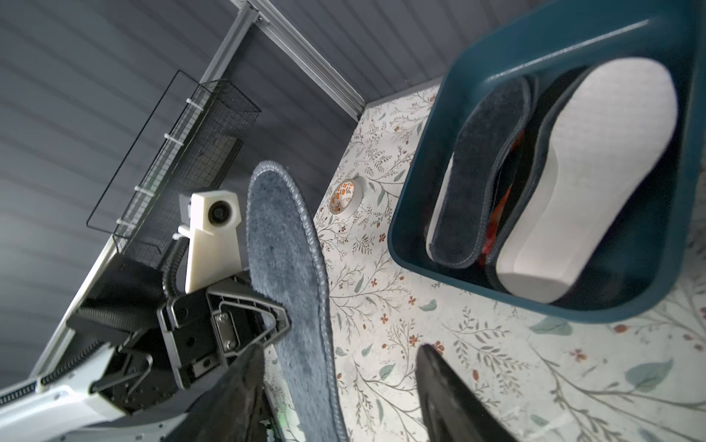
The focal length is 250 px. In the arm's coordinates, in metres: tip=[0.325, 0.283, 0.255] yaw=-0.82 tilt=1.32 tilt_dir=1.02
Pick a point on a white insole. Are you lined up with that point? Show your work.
White insole: at (616, 120)
Going straight down, the gripper lands at: (538, 417)
Offset right in the picture ~ 0.170 m
Offset up in the picture ~ 0.193 m
Picture right, in the arm's axes = (cos(yaw), sin(yaw)) = (cos(-0.82), sin(-0.82)) = (0.682, -0.731)
Picture up, in the arm's axes = (-sin(yaw), cos(yaw)) = (0.731, 0.682)
Move = offset right * picture right + offset up * picture up = 0.170 * (0.682, -0.731) + 0.193 * (0.731, 0.682) = (0.257, 0.007) m
Goal = tip + move = (0.325, 0.283) + (0.257, 0.007) = (0.582, 0.290) m
Distance to move = sqrt(0.257**2 + 0.007**2) = 0.257 m
Lined up (within 0.02 m)? 0.257 >= 0.02, so no
